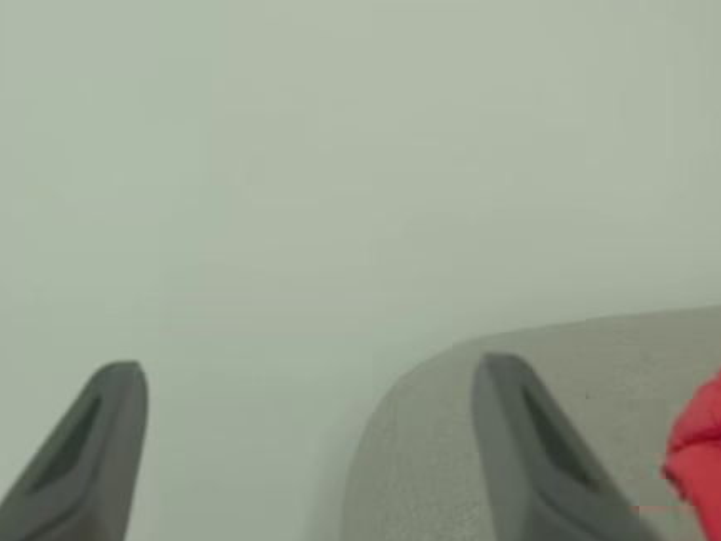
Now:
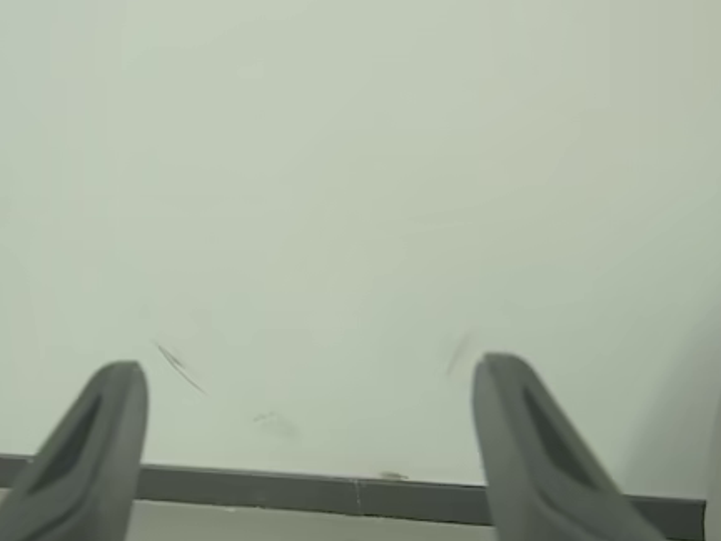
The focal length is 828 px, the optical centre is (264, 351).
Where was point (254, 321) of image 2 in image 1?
out of view
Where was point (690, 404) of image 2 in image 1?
[337, 505]
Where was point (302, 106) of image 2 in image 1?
out of view
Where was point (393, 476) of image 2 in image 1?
out of view
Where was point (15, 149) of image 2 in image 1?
out of view
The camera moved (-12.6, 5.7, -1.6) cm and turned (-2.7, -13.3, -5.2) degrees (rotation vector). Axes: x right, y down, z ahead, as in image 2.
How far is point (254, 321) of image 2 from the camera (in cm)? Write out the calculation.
In image 1: out of view, so can't triangulate
Depth by eye ≈ 67.8 cm
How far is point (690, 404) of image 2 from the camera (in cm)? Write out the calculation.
In image 1: (337, 505)
Lens distortion: small
Corrected for the turn = (337, 505) rotated by (2.7, 13.3, 5.2) degrees = (523, 486)
Parallax in x = 523 - 690 = -167 px
Pixels from centre = 523 - 264 = 259 px
Depth = (focal length × move right - pixels from centre × move ahead) / parallax = (828 × (-12.6) - 259 × (-1.6)) / (-167) = (-10432.8 - (-414.4)) / (-167) = -10018.4 / (-167) = 60.0 cm
